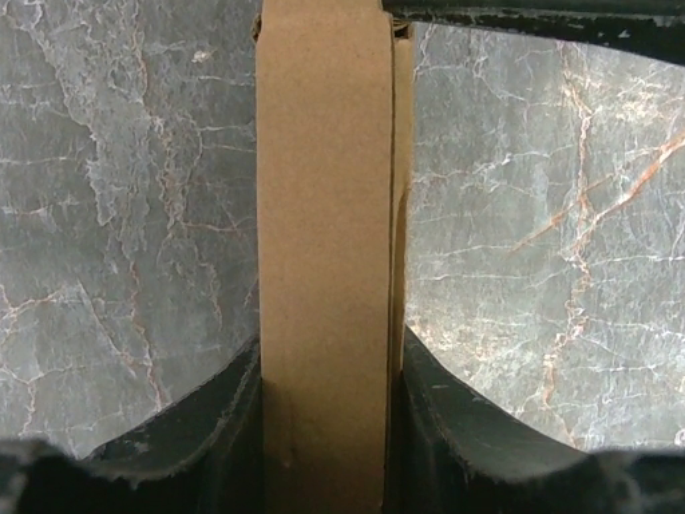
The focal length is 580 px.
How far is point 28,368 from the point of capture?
0.620 feet

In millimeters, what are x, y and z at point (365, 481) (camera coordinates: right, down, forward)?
(4, 39, 100)

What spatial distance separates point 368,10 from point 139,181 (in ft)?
0.38

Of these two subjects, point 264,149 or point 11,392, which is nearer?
point 264,149

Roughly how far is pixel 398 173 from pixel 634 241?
0.13 meters

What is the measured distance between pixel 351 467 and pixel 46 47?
149 mm

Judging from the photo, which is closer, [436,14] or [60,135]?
[436,14]

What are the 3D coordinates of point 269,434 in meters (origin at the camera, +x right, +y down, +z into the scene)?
(-0.013, 0.031, 0.102)

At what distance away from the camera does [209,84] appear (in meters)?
0.17

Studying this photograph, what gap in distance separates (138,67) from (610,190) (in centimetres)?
15.1

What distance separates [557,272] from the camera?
0.621ft

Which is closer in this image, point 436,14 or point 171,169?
point 436,14

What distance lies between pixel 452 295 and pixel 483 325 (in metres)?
0.01

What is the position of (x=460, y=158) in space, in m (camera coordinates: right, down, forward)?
(0.037, -0.031, 0.181)

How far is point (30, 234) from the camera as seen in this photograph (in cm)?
18.0

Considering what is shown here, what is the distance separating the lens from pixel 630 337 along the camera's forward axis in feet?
0.64

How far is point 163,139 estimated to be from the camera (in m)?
0.18

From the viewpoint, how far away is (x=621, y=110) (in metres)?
0.18

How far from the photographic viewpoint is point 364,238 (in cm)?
9.3

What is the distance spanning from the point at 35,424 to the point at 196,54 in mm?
133

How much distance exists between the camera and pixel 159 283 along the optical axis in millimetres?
185
